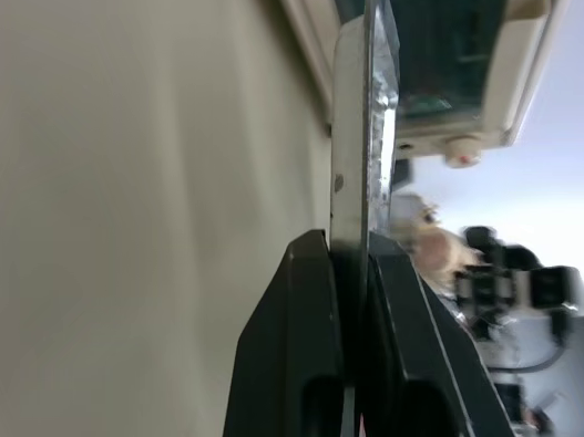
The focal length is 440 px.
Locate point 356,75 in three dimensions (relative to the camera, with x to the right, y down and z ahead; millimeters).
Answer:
(12, -26, 78)

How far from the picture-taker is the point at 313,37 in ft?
0.986

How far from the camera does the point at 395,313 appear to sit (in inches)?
2.53

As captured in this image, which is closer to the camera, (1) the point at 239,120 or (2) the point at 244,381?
(2) the point at 244,381

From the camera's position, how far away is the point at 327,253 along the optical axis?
0.076m

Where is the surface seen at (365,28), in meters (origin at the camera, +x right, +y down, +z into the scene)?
(0.013, -0.035, 0.078)

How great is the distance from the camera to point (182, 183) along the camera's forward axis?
0.171 metres

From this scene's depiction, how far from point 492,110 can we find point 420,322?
0.387 meters

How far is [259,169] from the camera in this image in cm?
23.6

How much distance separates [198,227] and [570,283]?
0.361 meters

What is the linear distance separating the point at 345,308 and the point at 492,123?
0.403 m

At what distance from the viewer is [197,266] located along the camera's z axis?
177 mm

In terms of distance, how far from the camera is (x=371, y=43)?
7.9 cm

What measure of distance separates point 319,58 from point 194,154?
7.03 inches

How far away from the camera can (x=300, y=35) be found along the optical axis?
11.70 inches

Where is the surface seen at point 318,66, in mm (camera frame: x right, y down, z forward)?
(20, -114, 324)

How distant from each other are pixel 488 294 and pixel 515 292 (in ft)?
0.081

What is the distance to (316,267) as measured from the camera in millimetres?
73
